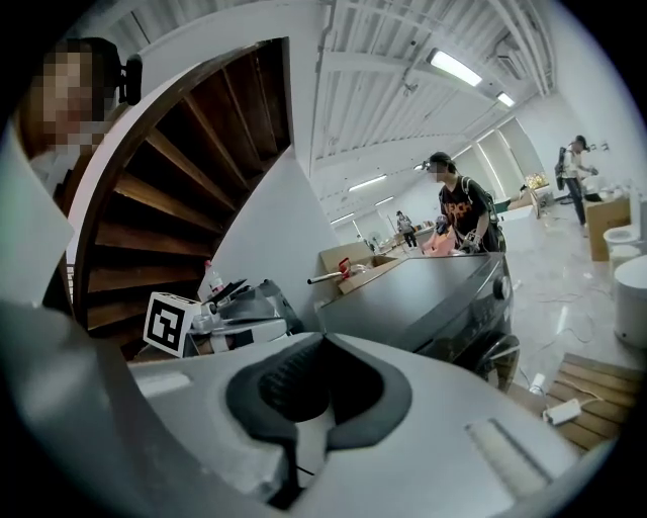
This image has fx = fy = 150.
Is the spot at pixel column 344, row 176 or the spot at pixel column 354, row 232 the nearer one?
The spot at pixel column 344, row 176
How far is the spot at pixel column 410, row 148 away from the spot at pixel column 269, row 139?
About 366 cm
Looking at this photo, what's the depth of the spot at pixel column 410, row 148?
About 308 cm
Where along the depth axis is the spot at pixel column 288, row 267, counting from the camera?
About 168 cm
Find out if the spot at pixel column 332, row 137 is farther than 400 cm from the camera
Nope
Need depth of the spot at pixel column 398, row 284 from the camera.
About 57 cm
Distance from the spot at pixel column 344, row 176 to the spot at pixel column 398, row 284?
About 353 cm
